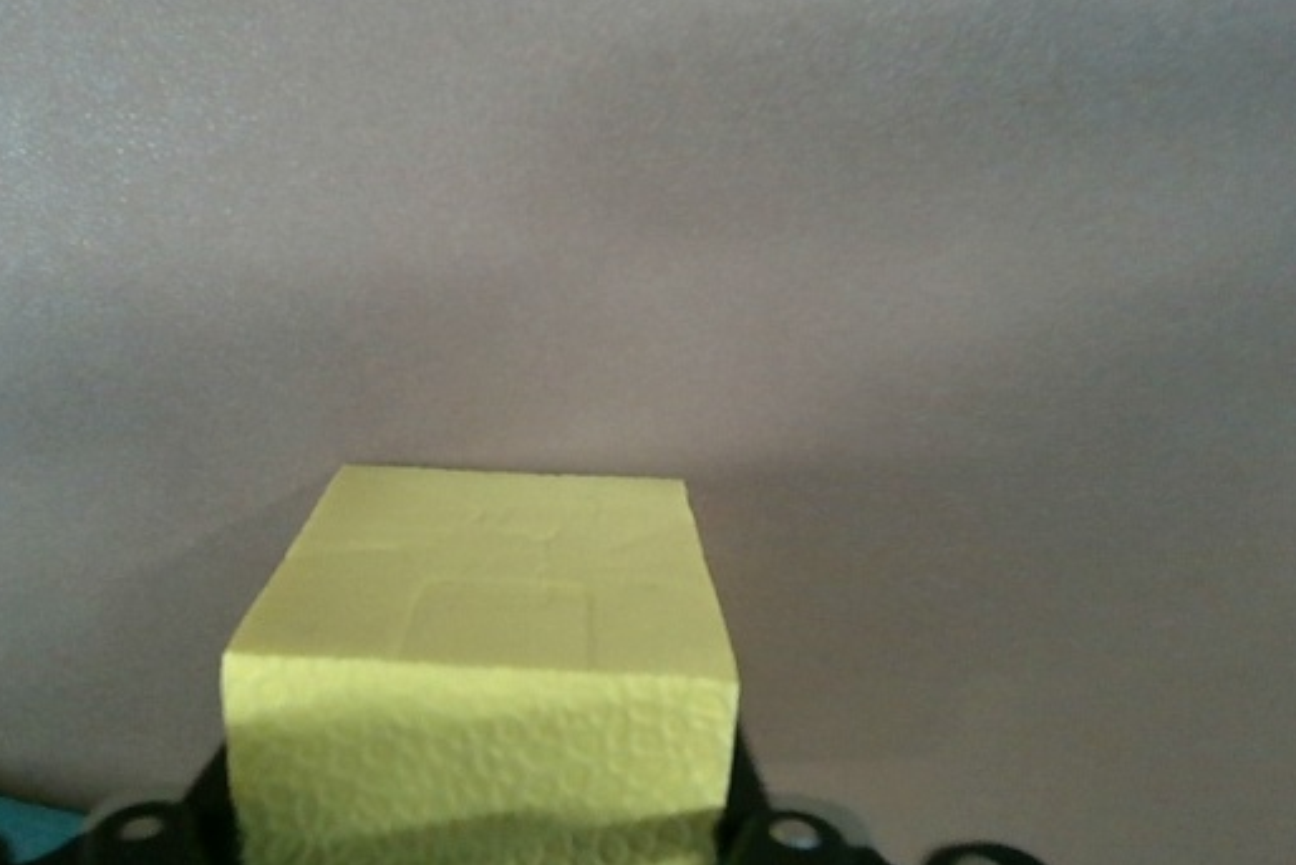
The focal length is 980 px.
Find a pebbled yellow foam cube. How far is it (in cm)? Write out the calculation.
Location: (482, 674)
Endpoints: (228, 728), (732, 728)
Size in the image = 732 − 228 = 504 px
Physical size ≈ 6.0 cm
Depth = focal length × physical size ÷ size in the image = 980 × 6.0 ÷ 504 = 11.7 cm
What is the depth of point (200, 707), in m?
0.187
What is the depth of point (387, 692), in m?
0.115
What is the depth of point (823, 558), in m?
0.174
